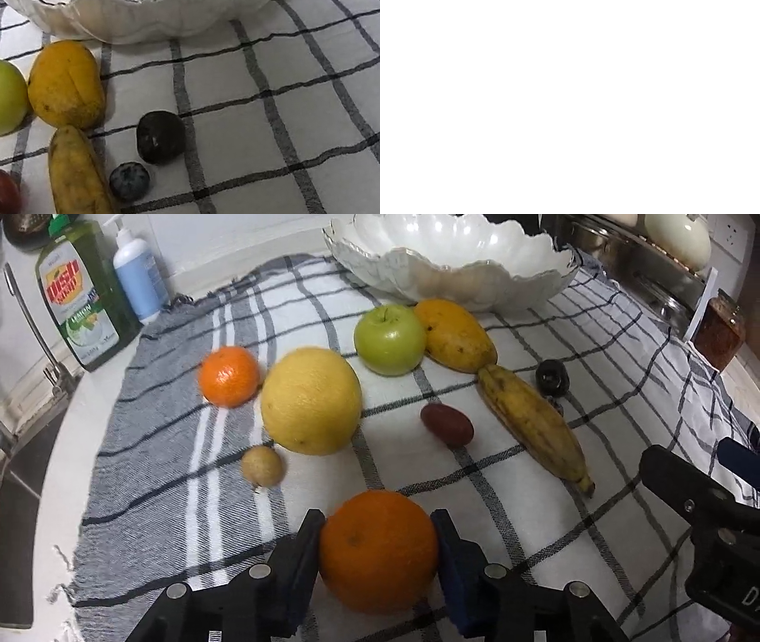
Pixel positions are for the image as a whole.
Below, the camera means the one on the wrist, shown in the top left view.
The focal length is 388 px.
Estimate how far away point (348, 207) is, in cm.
19.1
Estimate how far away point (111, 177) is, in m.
0.191
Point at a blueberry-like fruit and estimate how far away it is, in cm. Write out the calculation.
Pixel: (130, 181)
Endpoints: (121, 164), (138, 199)
Size in the image = √((138 − 121)² + (199 − 164)²) = 39 px
Actual size ≈ 2.0 cm
Distance from the camera = focal length × actual size / size in the image = 388 × 2.0 / 39 = 19.9 cm
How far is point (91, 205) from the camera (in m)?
0.165
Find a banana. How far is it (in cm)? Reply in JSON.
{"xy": [91, 209], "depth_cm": 16.4}
